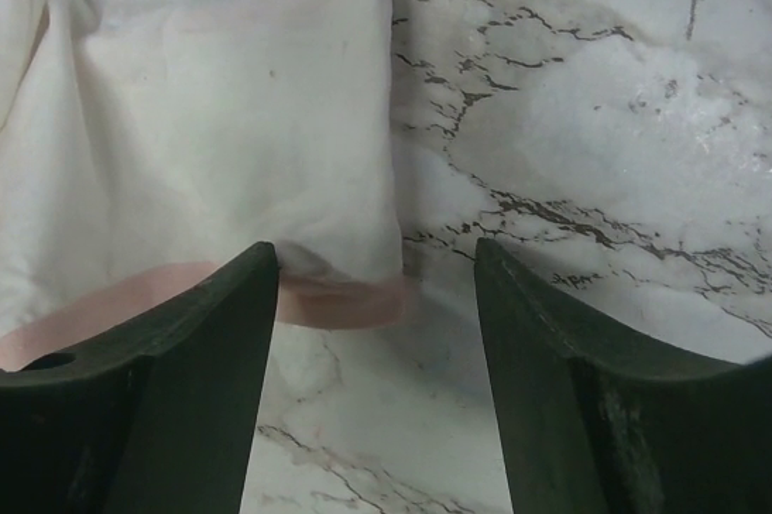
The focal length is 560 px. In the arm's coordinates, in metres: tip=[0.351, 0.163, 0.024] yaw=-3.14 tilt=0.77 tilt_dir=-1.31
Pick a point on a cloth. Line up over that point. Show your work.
Cloth: pixel (164, 21)
Where the gripper would land: (373, 254)
Offset right in the image ≈ -0.059 m
Offset up in the image ≈ 0.063 m
Image right, in the arm's axes = (cos(yaw), sin(yaw)) = (cos(-3.14), sin(-3.14)) = (-1.000, -0.002)
Image up, in the arm's axes = (-sin(yaw), cos(yaw)) = (0.002, -1.000)
Move = offset right × image right + offset up × image up = -0.059 × (-1.000, -0.002) + 0.063 × (0.002, -1.000) = (0.059, -0.063) m
New position = tip + move = (0.351, 0.163) + (0.059, -0.063) = (0.410, 0.100) m
Distance to move = √(0.059² + (-0.063)²) = 0.086 m
Already lined up (within 0.02 m)? 0.086 ≥ 0.02, so no
